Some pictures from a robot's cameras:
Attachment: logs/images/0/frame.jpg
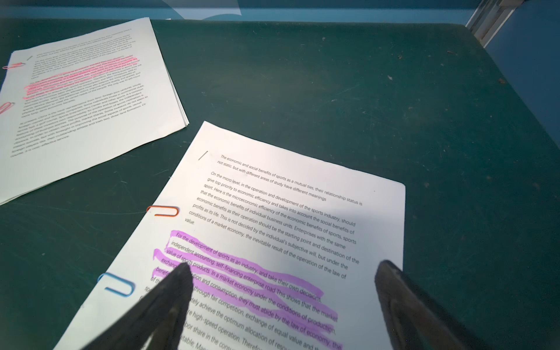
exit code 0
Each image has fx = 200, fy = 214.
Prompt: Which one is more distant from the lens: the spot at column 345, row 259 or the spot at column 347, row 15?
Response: The spot at column 347, row 15.

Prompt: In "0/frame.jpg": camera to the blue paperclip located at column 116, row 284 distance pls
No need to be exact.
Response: 0.15 m.

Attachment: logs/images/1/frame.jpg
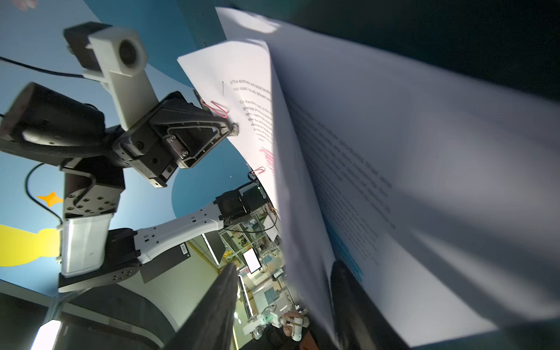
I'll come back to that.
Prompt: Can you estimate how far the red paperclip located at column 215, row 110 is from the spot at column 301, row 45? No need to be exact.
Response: 0.16 m.

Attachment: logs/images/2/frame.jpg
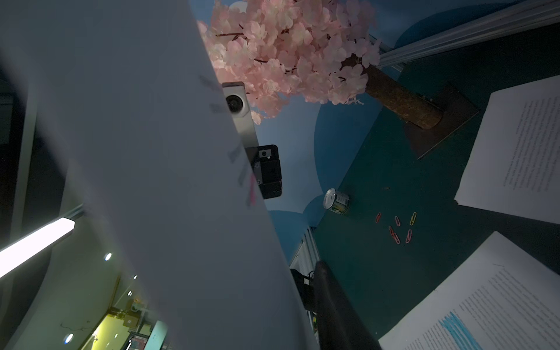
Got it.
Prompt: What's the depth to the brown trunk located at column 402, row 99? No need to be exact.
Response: 0.46 m.

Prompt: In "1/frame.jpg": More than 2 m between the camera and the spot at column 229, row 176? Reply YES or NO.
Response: NO.

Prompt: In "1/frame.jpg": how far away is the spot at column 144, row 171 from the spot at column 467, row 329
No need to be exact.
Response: 0.26 m.

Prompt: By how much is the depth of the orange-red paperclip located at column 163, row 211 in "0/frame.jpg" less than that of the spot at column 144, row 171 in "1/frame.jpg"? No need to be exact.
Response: 0.03 m.

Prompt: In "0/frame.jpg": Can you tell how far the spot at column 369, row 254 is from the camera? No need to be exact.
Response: 0.16 m.

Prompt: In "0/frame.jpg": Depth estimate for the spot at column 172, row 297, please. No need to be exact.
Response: 0.08 m.

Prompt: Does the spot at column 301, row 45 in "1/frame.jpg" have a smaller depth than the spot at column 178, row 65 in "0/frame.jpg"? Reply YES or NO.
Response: YES.

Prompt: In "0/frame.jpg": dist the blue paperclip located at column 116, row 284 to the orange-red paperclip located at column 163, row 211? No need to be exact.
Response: 0.06 m.

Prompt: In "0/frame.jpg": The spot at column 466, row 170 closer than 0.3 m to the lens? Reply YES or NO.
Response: YES.

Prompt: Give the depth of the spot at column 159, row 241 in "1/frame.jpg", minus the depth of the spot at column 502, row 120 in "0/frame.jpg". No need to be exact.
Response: 0.24 m.

